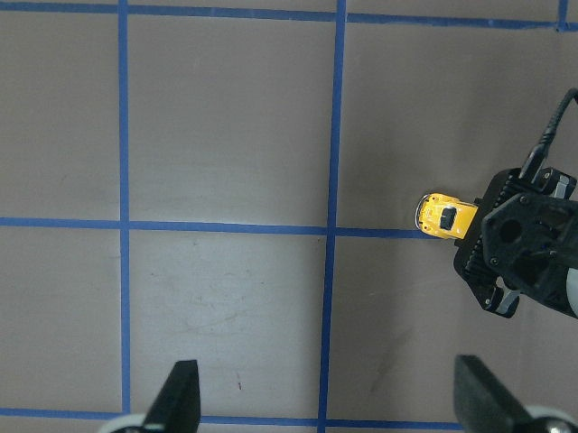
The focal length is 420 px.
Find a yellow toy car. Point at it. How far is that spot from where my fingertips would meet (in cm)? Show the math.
Where the fingertips would meet: pixel (323, 368), depth ~ 16.0 cm
Yellow toy car: pixel (444, 216), depth ~ 44.7 cm
Ahead = object depth - fingertip depth = 44.7 - 16.0 = 28.7 cm
Right of the fingertips ~ 15.1 cm
Down from the fingertips ~ -5.9 cm
Total distance = sqrt(ahead**2 + right**2 + down**2) = sqrt(28.7**2 + 15.1**2 + (-5.9)**2) = 33.0 cm
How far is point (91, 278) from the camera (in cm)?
49.7
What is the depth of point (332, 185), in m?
0.48
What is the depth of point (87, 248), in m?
0.49
